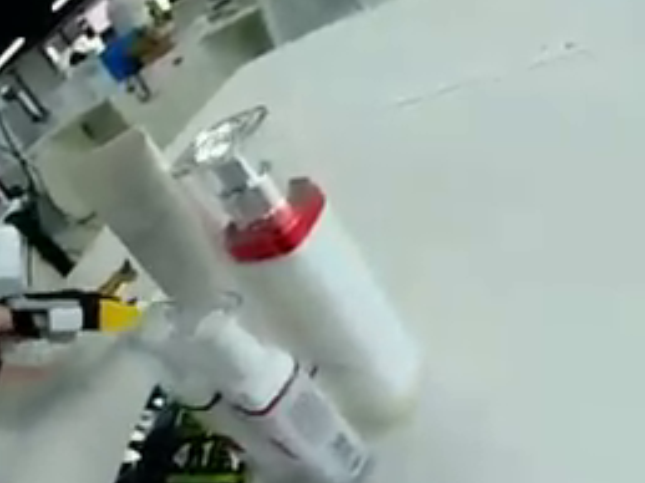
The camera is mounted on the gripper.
what is distance of the red collar @ (277, 227) to the camera
I need it in inches. Tell me briefly.
7.9 inches.
depth of the smaller white bottle @ (290, 409)
I need it in inches. Tell me briefly.
7.9 inches.
camera to the dark green sachet @ (180, 464) distance pls
I need it in inches. Tell me briefly.
Depth: 12.0 inches.
The surface at (51, 73) and the surface at (18, 118): which one is nearer to the camera? Tell me briefly.
Should be the surface at (18, 118).
Please estimate how far the dark green sachet @ (180, 464) lies from the red collar @ (277, 227). I need it in inches. Tell me briefly.
Straight line: 7.6 inches.
Which one is deeper in the image, the surface at (339, 153) or the surface at (43, 53)? Tell me briefly.
The surface at (43, 53), I'd say.
